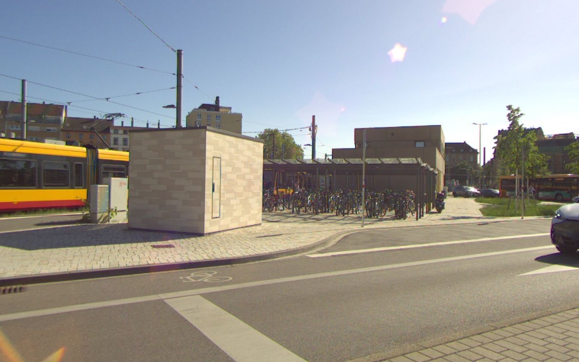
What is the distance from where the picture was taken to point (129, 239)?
9867mm

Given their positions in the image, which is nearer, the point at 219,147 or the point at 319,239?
the point at 319,239

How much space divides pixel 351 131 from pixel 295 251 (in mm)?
40154

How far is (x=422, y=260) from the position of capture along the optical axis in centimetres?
826

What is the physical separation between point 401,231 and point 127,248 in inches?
310

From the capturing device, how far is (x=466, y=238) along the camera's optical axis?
11.8m

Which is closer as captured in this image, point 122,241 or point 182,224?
point 122,241

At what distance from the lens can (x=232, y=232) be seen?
38.5 feet

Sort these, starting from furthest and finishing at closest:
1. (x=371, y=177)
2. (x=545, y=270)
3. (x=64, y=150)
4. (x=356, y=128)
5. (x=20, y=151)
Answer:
(x=356, y=128)
(x=371, y=177)
(x=64, y=150)
(x=20, y=151)
(x=545, y=270)

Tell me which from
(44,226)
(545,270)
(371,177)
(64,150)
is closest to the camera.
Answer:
(545,270)

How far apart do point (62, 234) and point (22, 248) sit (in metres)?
2.13

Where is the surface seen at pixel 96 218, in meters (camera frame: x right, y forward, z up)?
(-6.27, 13.26, -1.17)

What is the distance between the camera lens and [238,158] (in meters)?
13.1

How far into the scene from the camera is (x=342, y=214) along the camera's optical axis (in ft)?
62.0

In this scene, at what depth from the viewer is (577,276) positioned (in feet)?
22.5

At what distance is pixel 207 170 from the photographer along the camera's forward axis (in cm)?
1148

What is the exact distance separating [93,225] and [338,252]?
7.53 meters

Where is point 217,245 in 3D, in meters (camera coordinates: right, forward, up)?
(-1.60, 9.15, -1.37)

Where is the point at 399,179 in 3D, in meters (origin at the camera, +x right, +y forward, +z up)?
(9.61, 37.47, 0.18)

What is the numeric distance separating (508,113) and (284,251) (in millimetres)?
21060

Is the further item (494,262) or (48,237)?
(48,237)

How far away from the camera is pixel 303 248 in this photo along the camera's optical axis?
945 centimetres

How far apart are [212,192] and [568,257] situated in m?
8.35
